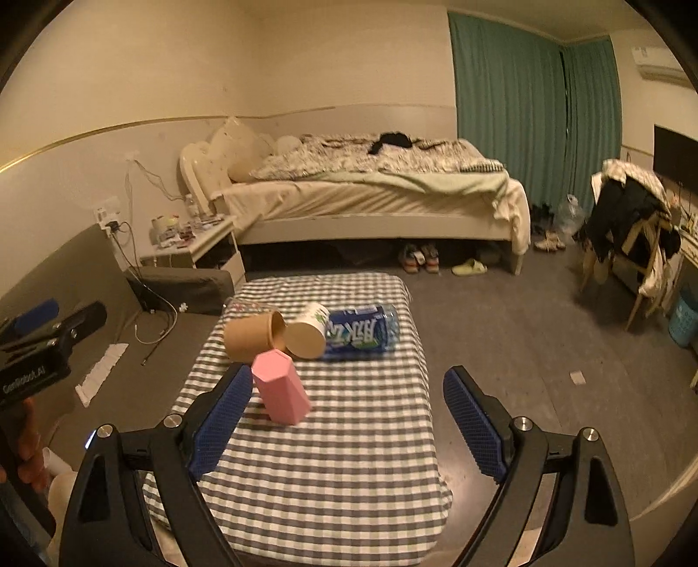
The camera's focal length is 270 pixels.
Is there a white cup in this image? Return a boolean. True
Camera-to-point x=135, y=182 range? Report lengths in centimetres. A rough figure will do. 98 cm
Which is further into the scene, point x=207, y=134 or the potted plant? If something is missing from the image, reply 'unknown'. unknown
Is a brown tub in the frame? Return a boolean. True
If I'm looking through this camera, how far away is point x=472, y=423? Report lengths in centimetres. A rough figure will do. 8 cm
